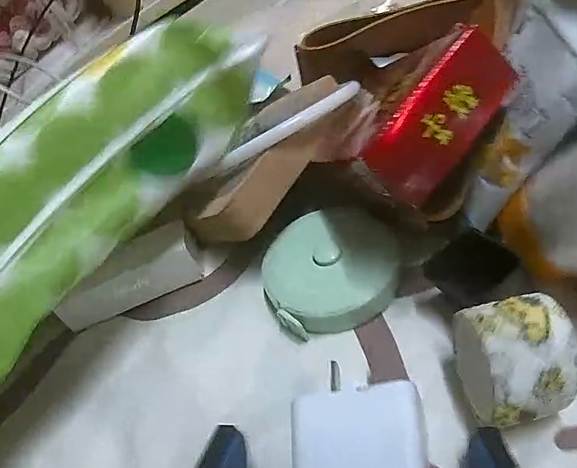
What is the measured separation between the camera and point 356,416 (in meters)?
0.112

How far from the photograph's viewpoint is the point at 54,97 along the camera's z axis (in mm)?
133

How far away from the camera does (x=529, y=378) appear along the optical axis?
95 mm

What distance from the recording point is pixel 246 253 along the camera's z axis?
7.43 inches

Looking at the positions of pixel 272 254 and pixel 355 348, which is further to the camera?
pixel 272 254

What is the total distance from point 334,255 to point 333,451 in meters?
0.070

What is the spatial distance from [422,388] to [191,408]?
0.077 metres

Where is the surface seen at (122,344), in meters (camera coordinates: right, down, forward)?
(-0.068, 0.042, 0.181)

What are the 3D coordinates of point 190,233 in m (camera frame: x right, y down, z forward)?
(-0.037, -0.001, 0.180)

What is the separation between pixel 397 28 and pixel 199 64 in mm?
107

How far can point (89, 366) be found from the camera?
0.587 ft

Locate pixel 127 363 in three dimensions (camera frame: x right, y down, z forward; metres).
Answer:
(-0.064, 0.048, 0.174)

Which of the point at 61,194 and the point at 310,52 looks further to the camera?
the point at 310,52

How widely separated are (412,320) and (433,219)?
0.033 metres

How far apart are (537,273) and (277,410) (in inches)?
3.59

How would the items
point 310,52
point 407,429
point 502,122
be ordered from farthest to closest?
point 310,52 → point 502,122 → point 407,429

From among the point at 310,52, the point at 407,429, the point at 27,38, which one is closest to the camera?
the point at 407,429

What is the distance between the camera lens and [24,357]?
0.632 feet

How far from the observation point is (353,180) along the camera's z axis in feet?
0.503

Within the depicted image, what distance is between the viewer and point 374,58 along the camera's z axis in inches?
8.32

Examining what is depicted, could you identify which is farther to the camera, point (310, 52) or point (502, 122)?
point (310, 52)

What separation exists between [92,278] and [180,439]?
0.237 feet

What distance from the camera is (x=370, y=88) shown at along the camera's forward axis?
0.182 metres
